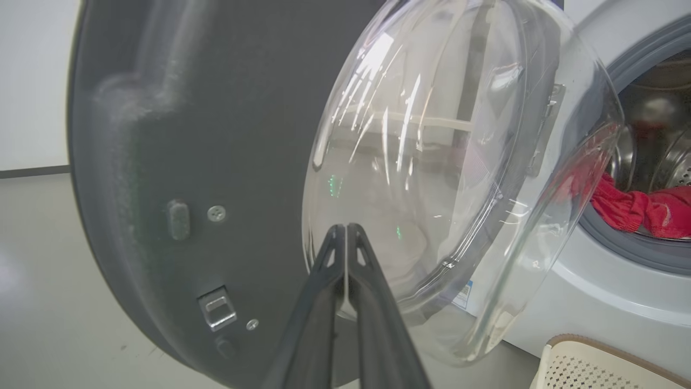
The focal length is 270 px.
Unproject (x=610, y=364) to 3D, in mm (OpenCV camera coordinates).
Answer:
(460, 298, 421)

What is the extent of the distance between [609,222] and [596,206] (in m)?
0.031

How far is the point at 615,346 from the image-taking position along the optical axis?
1.375 ft

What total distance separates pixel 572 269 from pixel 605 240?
0.232 feet

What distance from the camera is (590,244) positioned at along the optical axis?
0.405 meters

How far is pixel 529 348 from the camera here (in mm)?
490

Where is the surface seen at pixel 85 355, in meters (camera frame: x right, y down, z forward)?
(-0.523, 0.331, 0.498)

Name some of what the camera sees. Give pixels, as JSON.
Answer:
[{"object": "door", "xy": [162, 161]}]

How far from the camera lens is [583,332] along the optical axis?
1.461ft

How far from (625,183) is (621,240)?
96mm

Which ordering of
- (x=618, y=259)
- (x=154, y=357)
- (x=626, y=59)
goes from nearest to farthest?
(x=626, y=59), (x=618, y=259), (x=154, y=357)

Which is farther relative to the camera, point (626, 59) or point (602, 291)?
point (602, 291)

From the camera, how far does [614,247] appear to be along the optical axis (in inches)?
15.23

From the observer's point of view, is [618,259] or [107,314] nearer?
[618,259]

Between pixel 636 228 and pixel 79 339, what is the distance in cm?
106.0

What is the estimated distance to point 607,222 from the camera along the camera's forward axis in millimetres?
411

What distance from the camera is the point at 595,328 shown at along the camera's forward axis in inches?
16.99

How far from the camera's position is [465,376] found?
1.592 ft
